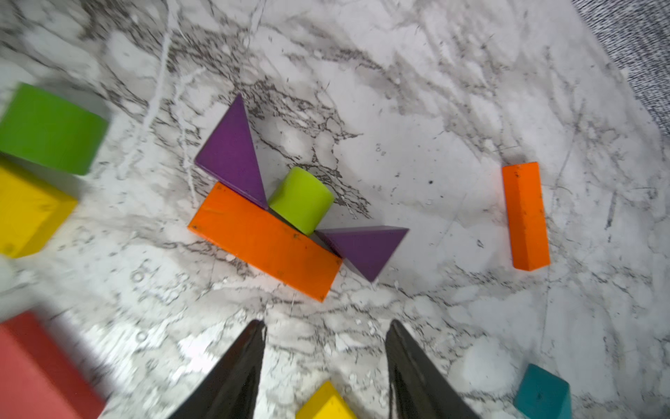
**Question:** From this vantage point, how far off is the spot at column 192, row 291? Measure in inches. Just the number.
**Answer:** 5.4

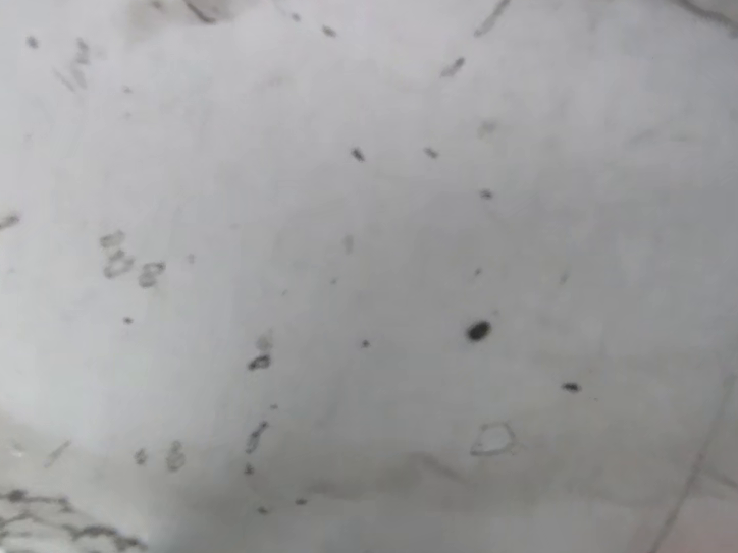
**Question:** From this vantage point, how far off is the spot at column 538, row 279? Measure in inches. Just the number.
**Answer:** 3.9

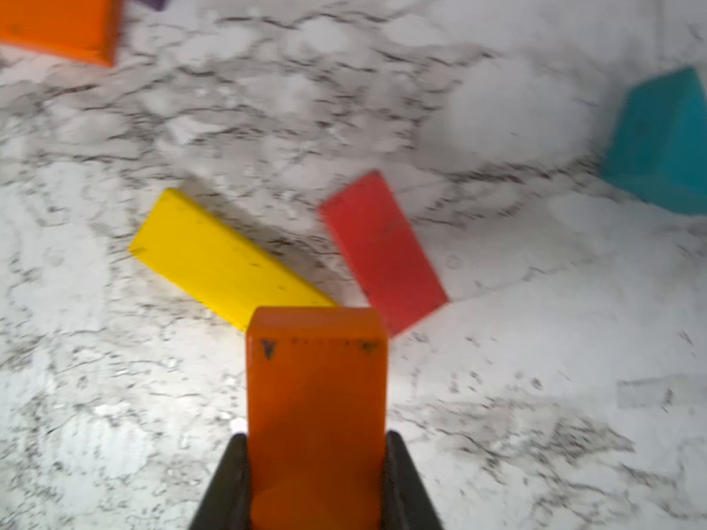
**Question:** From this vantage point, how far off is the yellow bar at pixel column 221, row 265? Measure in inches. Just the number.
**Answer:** 6.3

